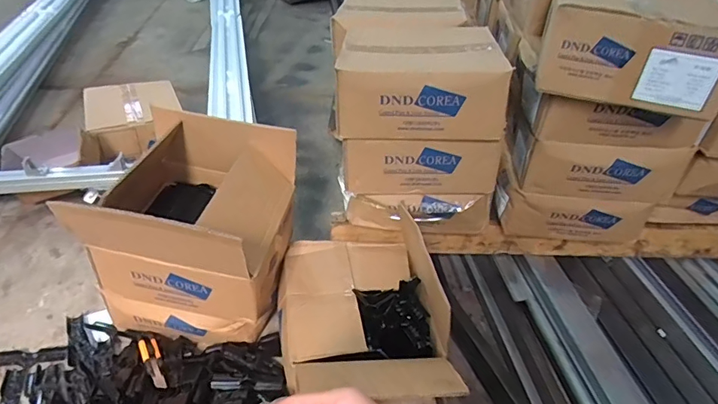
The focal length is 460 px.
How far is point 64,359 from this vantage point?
0.904 meters

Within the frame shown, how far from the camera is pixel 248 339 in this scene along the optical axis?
94.9 cm

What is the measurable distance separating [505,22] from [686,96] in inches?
21.08

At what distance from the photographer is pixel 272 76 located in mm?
2112

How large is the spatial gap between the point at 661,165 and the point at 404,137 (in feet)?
1.772

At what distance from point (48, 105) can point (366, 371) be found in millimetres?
1599

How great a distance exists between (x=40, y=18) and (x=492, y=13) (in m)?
1.730

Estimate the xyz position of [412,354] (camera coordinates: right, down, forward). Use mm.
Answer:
(99, 281, 855)

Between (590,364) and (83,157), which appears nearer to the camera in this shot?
(590,364)

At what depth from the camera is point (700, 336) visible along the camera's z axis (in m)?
1.010

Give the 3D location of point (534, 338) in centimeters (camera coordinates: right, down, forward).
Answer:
(37.8, 29.4, 99.6)

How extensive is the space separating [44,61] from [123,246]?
149.3 cm

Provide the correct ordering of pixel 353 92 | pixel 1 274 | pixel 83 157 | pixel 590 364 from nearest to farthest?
pixel 353 92, pixel 590 364, pixel 1 274, pixel 83 157

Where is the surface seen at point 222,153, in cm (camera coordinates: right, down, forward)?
(-28.8, -10.2, 97.6)

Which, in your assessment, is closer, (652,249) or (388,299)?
(388,299)

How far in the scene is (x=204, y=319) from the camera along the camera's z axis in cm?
88.8

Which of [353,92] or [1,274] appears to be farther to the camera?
[1,274]

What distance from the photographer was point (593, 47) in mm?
740

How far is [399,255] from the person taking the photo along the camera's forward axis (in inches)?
41.00

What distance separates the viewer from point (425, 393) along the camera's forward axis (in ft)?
2.281

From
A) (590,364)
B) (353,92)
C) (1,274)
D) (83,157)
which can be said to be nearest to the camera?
(353,92)

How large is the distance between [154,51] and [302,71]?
0.713 m

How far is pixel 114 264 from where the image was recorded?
0.831 m
